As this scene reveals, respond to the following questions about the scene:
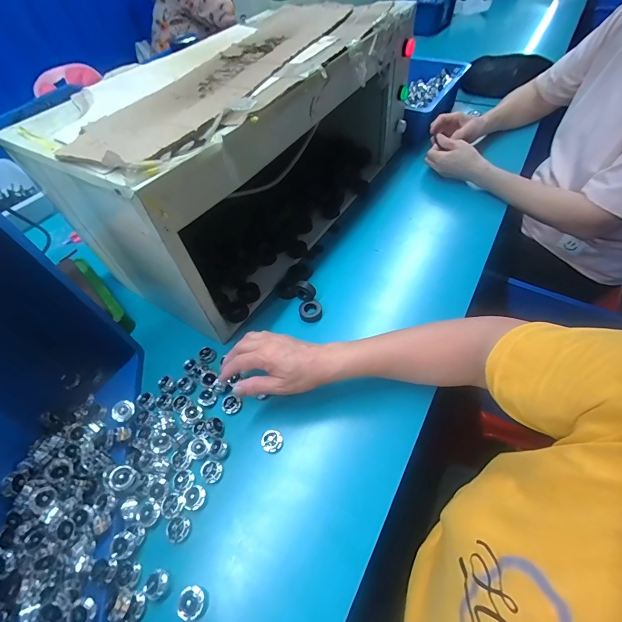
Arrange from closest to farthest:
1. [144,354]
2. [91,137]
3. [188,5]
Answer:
[91,137] → [144,354] → [188,5]

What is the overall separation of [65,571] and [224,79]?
0.644 m

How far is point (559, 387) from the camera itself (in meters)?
0.256

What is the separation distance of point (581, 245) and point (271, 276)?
683 mm

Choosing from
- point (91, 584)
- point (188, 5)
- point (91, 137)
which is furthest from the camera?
point (188, 5)

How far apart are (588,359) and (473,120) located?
70.2 cm

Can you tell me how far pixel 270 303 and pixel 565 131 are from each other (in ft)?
2.401

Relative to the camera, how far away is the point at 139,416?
44.9cm

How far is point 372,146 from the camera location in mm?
779

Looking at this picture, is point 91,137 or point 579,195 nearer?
point 91,137

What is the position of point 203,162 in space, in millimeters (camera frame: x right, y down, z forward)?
(-122, -168, 372)

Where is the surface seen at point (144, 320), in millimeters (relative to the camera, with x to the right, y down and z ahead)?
(-293, 16, 578)

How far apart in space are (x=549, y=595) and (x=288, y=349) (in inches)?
11.56

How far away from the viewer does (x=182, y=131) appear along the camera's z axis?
37.5 centimetres

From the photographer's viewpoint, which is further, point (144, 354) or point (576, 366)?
point (144, 354)

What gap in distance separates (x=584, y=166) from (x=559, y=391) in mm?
639

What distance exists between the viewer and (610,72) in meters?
0.533

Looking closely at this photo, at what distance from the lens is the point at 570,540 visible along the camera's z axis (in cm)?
19.0

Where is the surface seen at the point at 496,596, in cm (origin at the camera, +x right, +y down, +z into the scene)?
(12.1, 18.5, 21.4)

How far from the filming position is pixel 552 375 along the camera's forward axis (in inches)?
10.58

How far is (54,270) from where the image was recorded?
389 mm

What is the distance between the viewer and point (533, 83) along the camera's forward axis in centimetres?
81.6

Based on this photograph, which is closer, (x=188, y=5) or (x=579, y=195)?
(x=579, y=195)
